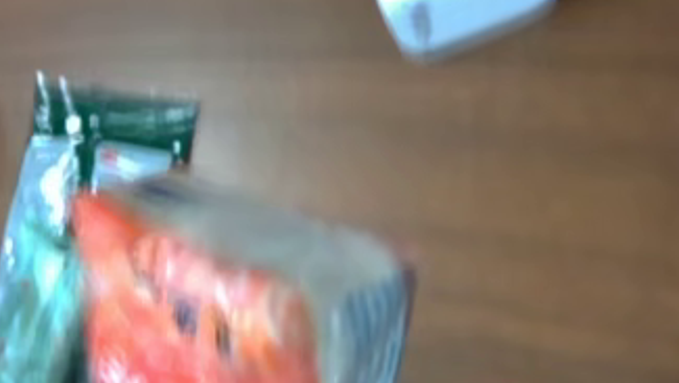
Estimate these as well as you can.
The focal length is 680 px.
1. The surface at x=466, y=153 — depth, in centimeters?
The camera is 39.8 cm from the surface at x=466, y=153.
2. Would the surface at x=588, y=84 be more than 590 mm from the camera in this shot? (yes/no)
No
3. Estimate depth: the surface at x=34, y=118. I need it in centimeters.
Its depth is about 51.5 cm.
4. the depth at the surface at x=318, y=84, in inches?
Estimated at 17.3 in.
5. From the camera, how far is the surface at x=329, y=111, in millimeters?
Roughly 433 mm.
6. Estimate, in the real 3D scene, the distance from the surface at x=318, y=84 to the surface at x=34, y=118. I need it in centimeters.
Approximately 23.5 cm.
